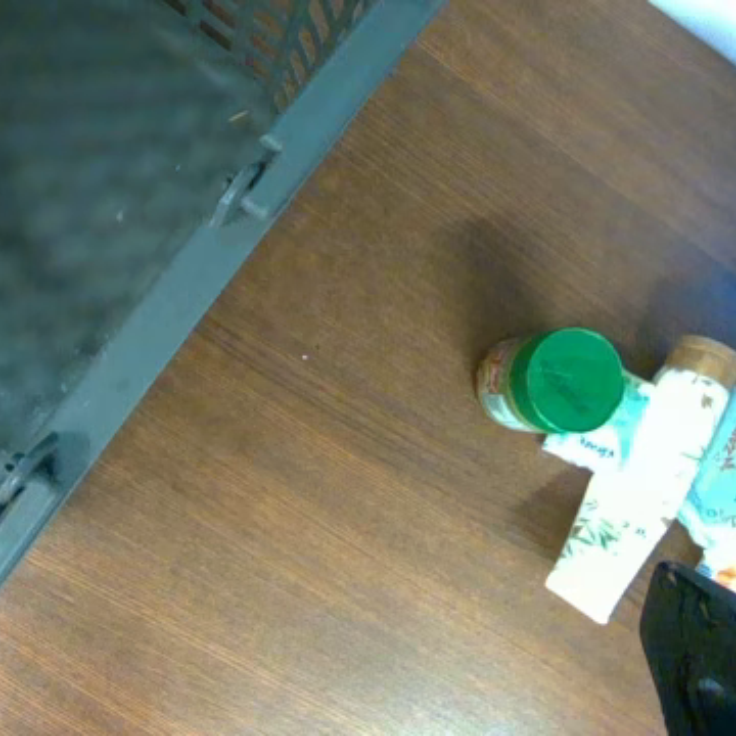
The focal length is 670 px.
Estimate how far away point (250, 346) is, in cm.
45.9
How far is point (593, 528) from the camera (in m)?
0.462
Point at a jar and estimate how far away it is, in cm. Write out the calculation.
Location: (548, 381)
Opposite edges: (477, 380), (624, 380)
Apparent span = 624 - 477 = 147 px
True span ≈ 9.5 cm
Depth = focal length × true span / apparent span = 670 × 9.5 / 147 = 43.3 cm
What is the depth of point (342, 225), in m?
0.474
